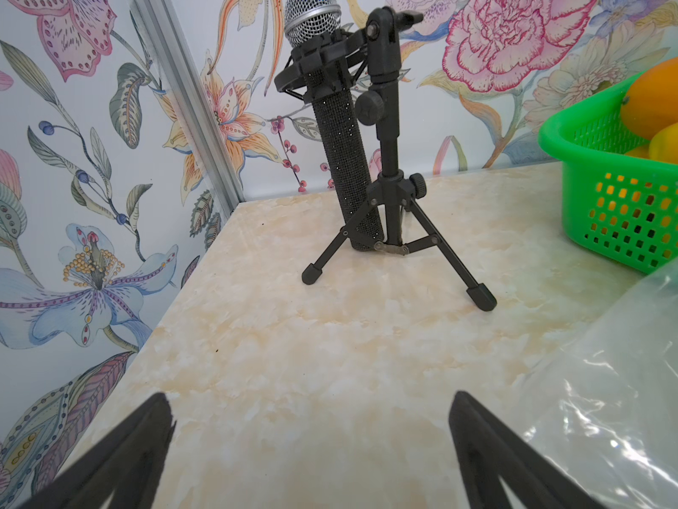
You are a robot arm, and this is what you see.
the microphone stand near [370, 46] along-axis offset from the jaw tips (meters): 0.174
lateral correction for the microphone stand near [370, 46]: right
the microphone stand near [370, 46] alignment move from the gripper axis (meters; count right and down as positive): [0.041, -0.115]
